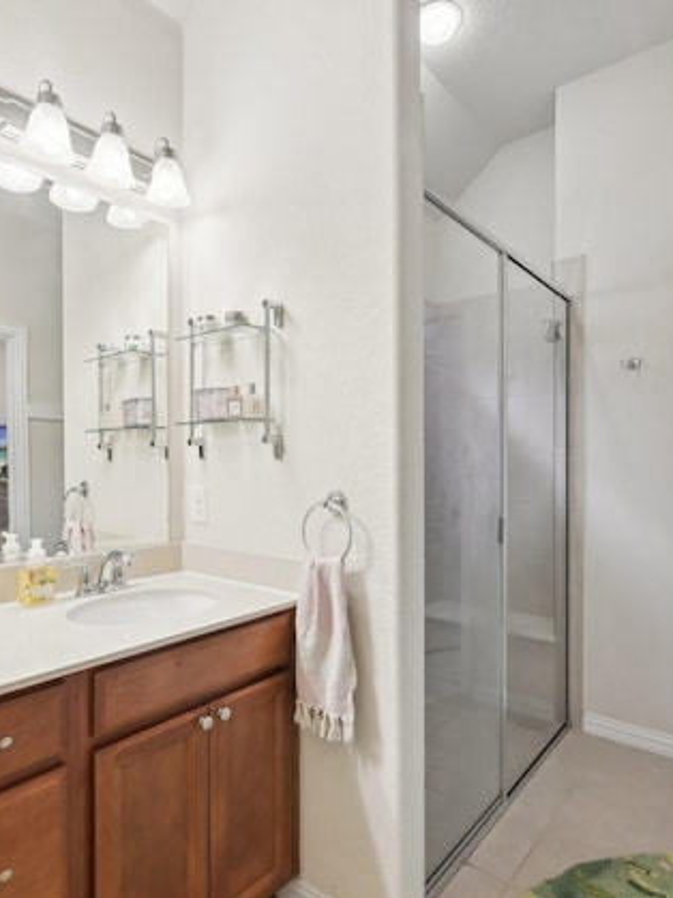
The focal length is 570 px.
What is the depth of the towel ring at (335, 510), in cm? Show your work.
Edge pixels: (342, 491), (342, 564)
Real size: about 20.2 cm
Size in the image = 564 - 491 = 73 px
Distance from the camera = focal length * real size / size in the image = 570 * 20.2 / 73 = 157.7 cm
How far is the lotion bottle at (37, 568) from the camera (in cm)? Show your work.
Edge pixels: (40, 537), (31, 606)
Real size: about 19.6 cm
Size in the image = sqrt((40 - 31)^2 + (606 - 537)^2) = 70 px
Distance from the camera = focal length * real size / size in the image = 570 * 19.6 / 70 = 159.6 cm
